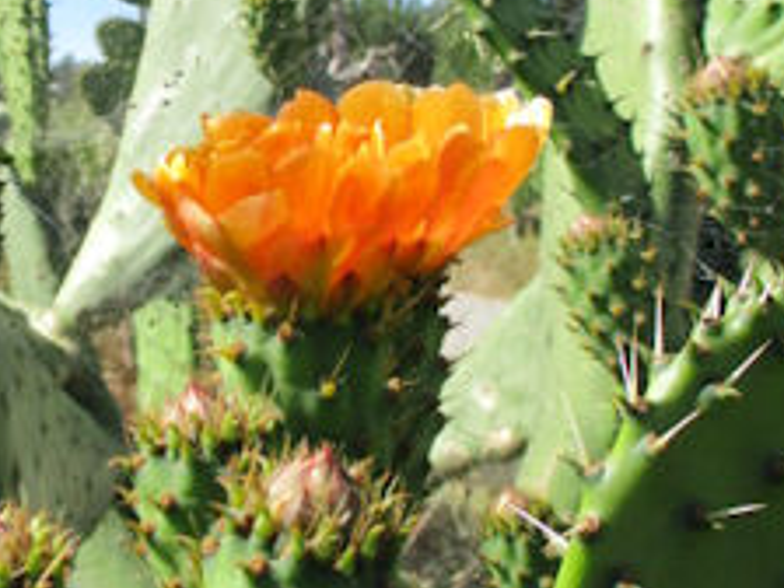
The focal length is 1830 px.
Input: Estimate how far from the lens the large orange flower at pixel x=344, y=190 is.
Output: Roughly 38.1 centimeters
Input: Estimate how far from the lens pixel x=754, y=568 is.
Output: Roughly 36.5 centimeters
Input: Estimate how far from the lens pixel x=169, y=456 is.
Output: Roughly 39.1 centimeters
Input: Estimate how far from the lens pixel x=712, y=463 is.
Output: Roughly 36.5 centimeters
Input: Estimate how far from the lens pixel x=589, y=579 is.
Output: Roughly 35.9 centimeters
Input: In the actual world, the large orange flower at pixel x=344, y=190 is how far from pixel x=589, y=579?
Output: Roughly 9.2 centimeters
